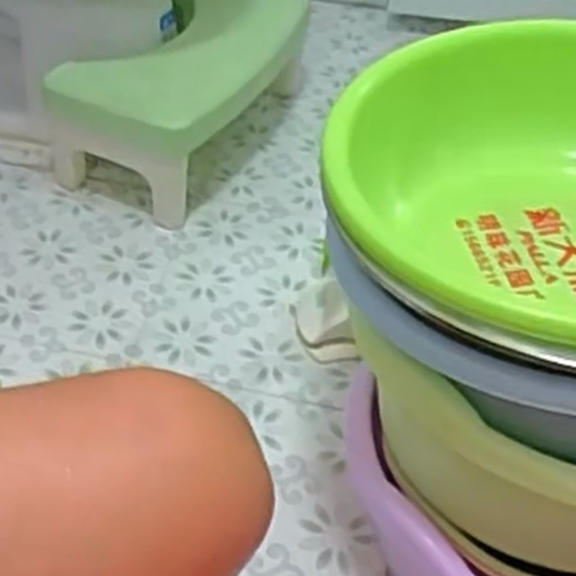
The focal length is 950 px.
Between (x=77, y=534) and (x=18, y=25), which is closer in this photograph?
(x=77, y=534)

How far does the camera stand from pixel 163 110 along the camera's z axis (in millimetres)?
1121

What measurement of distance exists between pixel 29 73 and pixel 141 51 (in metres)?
0.197

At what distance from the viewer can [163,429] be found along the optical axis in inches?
16.69

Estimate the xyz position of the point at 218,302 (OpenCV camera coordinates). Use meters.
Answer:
(-0.084, 0.017, 1.134)

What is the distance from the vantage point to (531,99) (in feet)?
2.537

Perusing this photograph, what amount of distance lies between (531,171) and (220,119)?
0.479 m

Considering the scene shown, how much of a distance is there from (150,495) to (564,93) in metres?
0.512

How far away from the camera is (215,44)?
1240mm

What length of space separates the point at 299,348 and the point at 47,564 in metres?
0.690

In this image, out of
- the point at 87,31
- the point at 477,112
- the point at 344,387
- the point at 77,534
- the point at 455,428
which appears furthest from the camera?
the point at 87,31

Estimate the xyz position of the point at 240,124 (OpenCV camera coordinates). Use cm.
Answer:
(-7.1, -24.5, 140.7)

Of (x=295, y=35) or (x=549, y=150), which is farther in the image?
(x=295, y=35)

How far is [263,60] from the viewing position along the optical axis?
122.0 cm

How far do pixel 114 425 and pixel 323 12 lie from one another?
1.330 m

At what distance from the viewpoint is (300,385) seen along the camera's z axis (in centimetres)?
105.4

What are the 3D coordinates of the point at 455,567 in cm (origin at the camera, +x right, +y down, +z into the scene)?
(12.0, 20.3, 72.8)

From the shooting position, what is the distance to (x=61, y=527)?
1.320 feet

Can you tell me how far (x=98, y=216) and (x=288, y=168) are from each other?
0.277m

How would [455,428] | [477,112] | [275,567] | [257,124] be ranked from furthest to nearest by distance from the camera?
[257,124], [275,567], [477,112], [455,428]

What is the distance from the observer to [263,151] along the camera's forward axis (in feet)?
4.507

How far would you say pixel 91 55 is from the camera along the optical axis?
1232mm

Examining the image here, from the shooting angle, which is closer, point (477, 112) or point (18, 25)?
point (477, 112)
